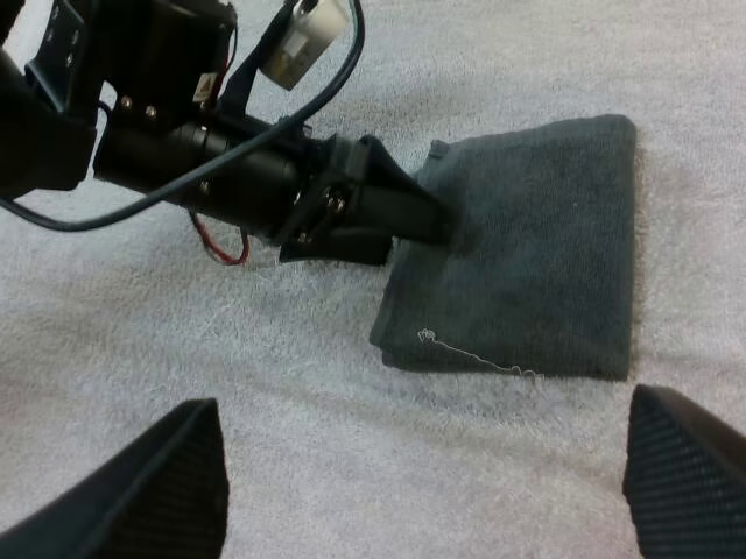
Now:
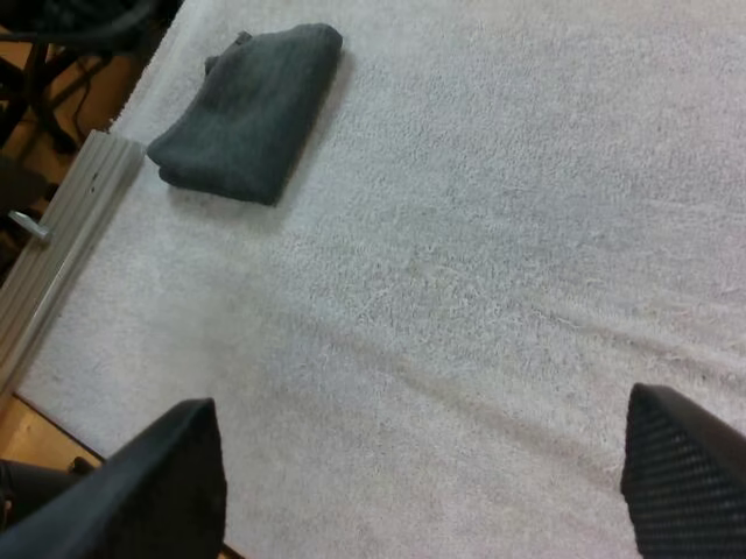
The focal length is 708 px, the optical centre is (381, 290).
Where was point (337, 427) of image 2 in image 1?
hidden
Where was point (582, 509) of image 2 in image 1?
[422, 468]
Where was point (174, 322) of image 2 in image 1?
[13, 371]
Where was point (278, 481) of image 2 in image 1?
hidden
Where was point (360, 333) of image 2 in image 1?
[207, 350]
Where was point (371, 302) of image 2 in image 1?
[214, 319]
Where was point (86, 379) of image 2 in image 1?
out of view
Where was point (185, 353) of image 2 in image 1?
[29, 400]
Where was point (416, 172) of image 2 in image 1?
hidden
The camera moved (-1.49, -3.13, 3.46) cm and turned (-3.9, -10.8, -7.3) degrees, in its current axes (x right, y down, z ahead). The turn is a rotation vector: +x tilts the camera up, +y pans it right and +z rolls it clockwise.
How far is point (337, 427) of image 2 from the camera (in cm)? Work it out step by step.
In image 1: hidden, so can't triangulate
Depth ≈ 45.9 cm
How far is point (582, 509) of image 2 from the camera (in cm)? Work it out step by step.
In image 1: (422, 468)
Lens distortion: small
Corrected for the turn = (422, 468) rotated by (3.9, 10.8, 7.3) degrees = (537, 434)
Disparity in y = 434 − 509 = -75 px
Pixels from centre = 434 − 290 = 144 px
Depth = (focal length × move down − pixels from centre × move ahead) / disparity = (708 × (-3.13) − 144 × 3.46) / (-75) = (-2216.04 − 498.24) / (-75) = -2714.28 / (-75) = 36.2 cm
